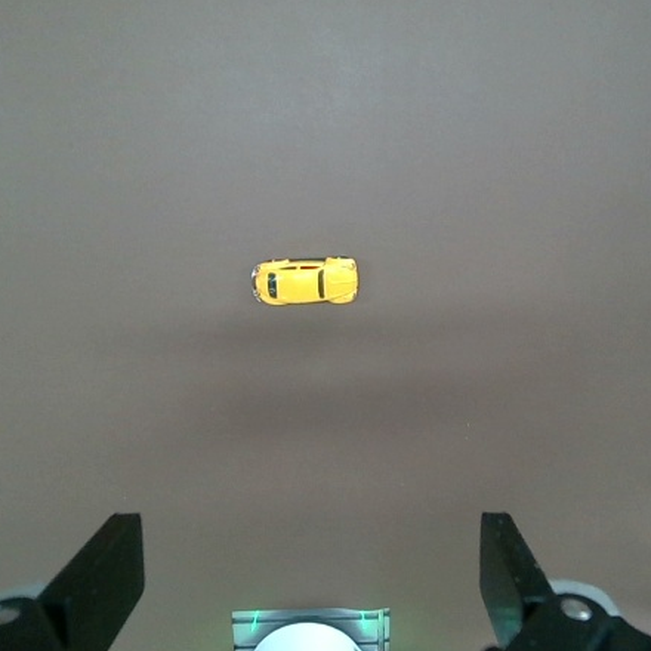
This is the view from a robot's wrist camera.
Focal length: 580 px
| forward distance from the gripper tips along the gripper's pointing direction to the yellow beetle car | 16.8 in |
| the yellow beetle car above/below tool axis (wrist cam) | 2.0 in up |
